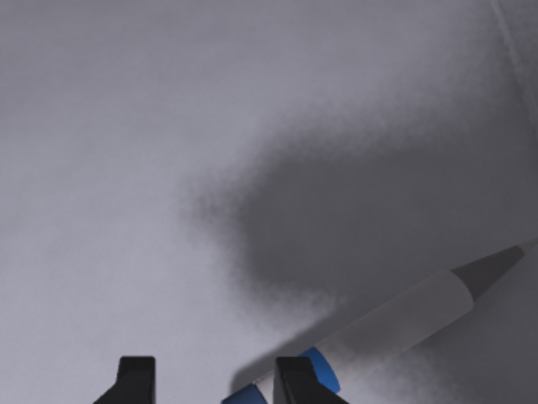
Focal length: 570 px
1. Check the distance from my fingertips to the marker.
~87 mm
2. How far must you still advance to be level with point 3,52?
~266 mm
3. What's the left-right separation from the fingertips to point 3,52?
130 mm left
4. vertical offset of point 3,52 from the tool axis in the gripper frame?
67 mm up
